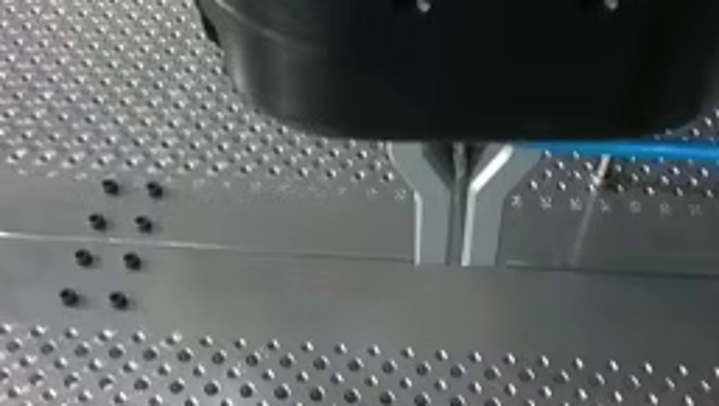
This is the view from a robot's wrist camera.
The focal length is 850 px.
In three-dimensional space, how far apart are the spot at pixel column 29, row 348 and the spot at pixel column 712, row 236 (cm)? Around 43.2 centimeters
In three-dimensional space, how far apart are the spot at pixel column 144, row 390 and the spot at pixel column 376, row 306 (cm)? Around 14.3 centimeters
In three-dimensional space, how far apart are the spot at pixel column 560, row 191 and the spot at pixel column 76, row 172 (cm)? Around 33.4 centimeters
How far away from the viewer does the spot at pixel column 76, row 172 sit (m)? Around 0.595 meters
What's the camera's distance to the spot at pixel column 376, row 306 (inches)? Around 20.5 inches
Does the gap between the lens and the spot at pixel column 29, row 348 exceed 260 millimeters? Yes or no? Yes
